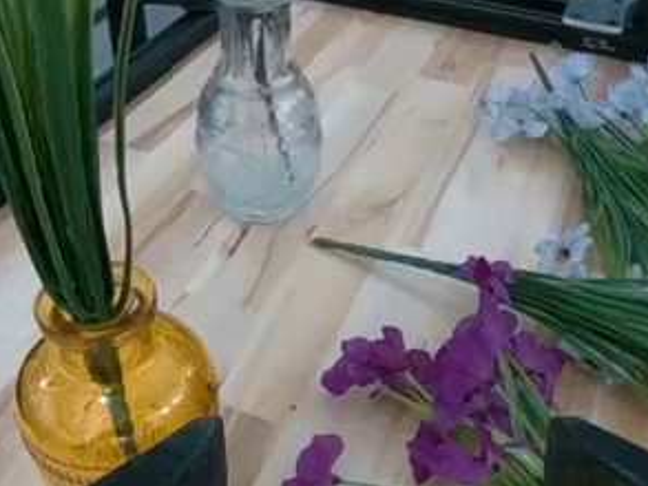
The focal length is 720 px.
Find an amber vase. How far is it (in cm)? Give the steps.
Position in the image: (116, 387)
Opposite edges: (17, 415), (181, 322)
Span in pixels = √((181 - 17)² + (415 - 322)²) = 189 px
Physical span ≈ 5.6 cm
Depth = focal length × physical span / span in pixels = 720 × 5.6 / 189 = 21.3 cm
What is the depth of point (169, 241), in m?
0.422
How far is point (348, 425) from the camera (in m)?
0.333
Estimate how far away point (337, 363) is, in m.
0.332
